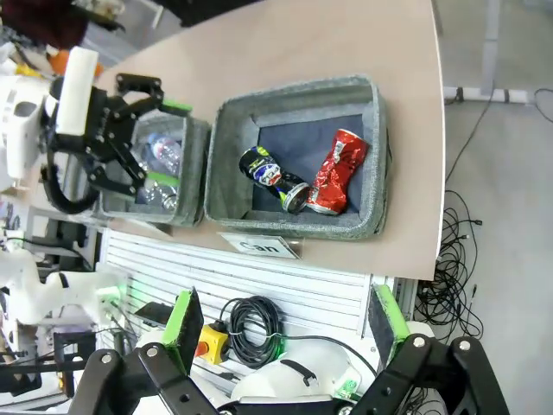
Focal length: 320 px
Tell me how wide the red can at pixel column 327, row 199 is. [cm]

4.8 cm.

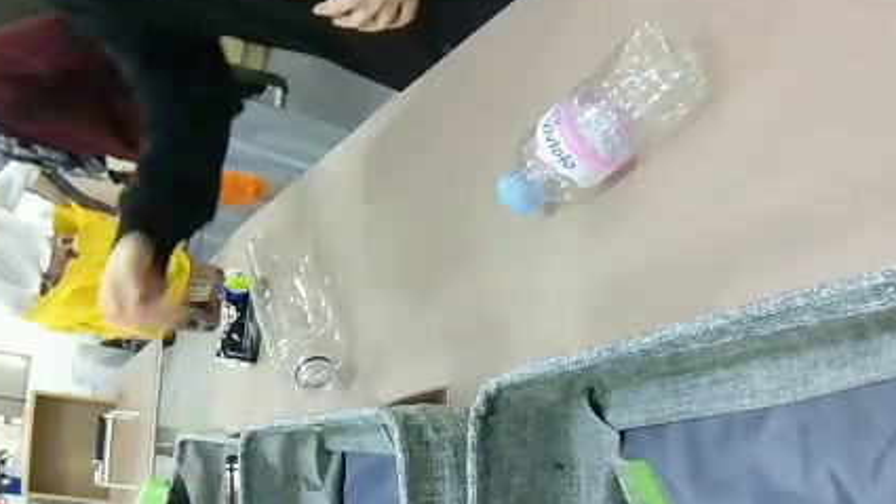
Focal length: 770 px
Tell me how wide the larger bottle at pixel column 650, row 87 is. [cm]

5.5 cm.

